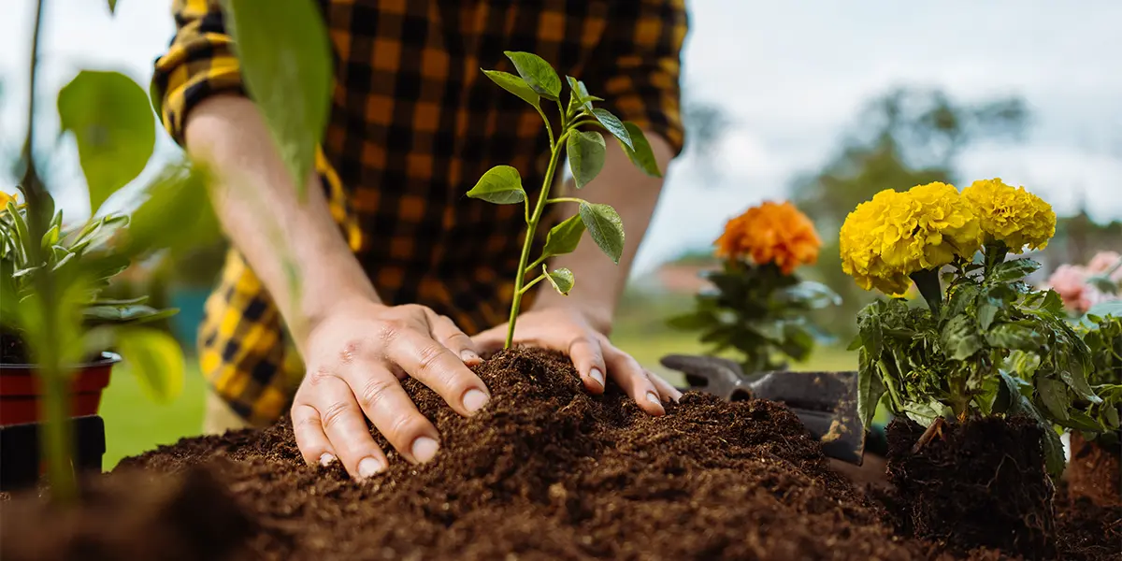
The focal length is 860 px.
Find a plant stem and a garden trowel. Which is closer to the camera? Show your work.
Plant stem: at (529, 237), depth ≈ 57.6 cm
Garden trowel: at (790, 391), depth ≈ 72.1 cm
Comparison: 57.6 < 72.1
Answer: plant stem
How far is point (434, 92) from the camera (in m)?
0.979
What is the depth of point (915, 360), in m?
0.533
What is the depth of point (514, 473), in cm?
46.2
